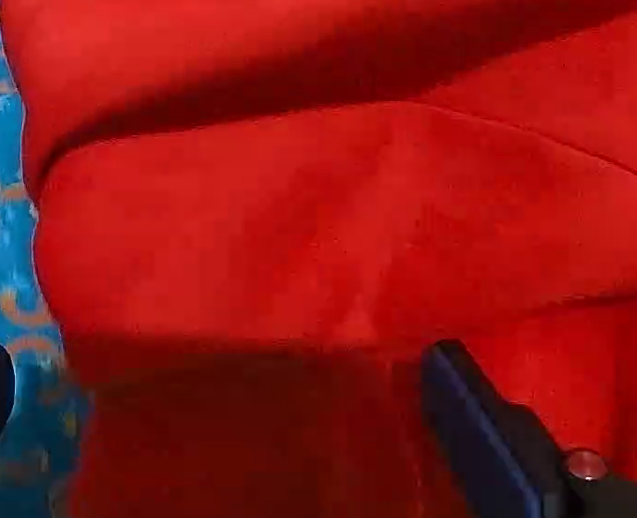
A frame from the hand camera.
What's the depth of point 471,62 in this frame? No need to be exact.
5 inches
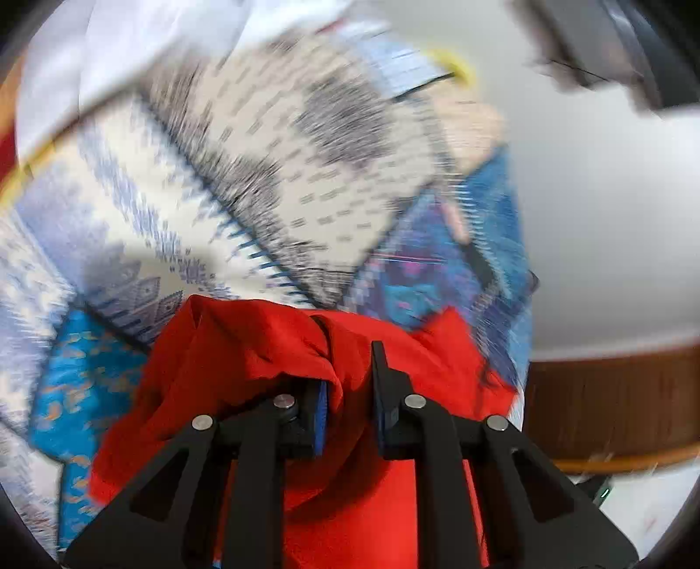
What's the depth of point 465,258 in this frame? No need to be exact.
15 inches
